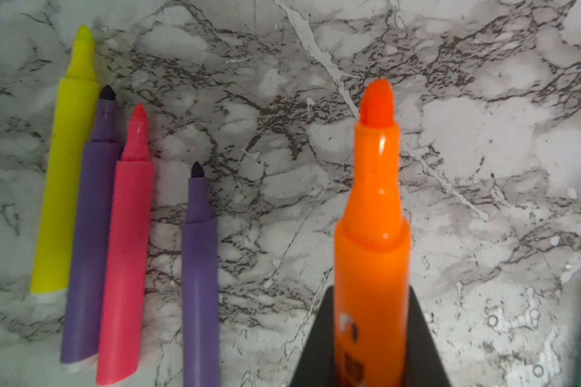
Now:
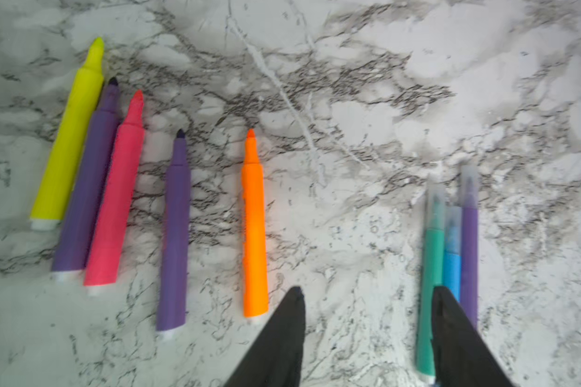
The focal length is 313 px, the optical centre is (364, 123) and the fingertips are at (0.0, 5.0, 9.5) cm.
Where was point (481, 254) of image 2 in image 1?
out of view
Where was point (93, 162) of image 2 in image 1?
[89, 218]
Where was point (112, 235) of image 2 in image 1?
[122, 320]
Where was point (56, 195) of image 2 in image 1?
[54, 263]
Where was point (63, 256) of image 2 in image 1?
[70, 344]
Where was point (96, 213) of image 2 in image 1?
[102, 287]
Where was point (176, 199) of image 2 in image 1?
[194, 276]
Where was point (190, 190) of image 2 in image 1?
[217, 248]
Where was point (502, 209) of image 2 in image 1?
out of view
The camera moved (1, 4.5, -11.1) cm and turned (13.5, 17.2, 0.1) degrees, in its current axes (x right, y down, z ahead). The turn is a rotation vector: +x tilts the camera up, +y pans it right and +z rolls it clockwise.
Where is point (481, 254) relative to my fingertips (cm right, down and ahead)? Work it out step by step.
Same point in image 1: out of view, so can't triangulate
Depth by eye ≈ 26.9 cm
Right of the camera ≈ 10.0 cm
Down from the camera ≈ 10.6 cm
From the fingertips = (right, down, depth) - fingertips = (10.0, 10.6, 26.9) - (0.0, 5.0, 9.5) = (10.0, 5.6, 17.4) cm
Between the fingers? no
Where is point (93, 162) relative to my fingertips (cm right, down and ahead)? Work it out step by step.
Same point in image 1: (89, 218)
Lens distortion: small
With the camera's turn undone = (89, 218) rotated by (-13.5, -17.2, -0.1) degrees = (-220, 382)
Parallax in x = -220 - 93 = -313 px
Pixels from centre = -220 - 364 = -584 px
Depth = (focal length × move right - pixels from centre × move ahead) / parallax = (313 × 1 - (-584) × (-11.1)) / (-313) = (313 - 6482.4) / (-313) = -6169.4 / (-313) = 19.7 cm
Right of the camera ≈ -17.2 cm
Down from the camera ≈ 2.3 cm
From the fingertips = (right, down, depth) - fingertips = (-17.2, 2.3, 19.7) - (0.0, 5.0, 9.5) = (-17.2, -2.7, 10.2) cm
Between the fingers? no
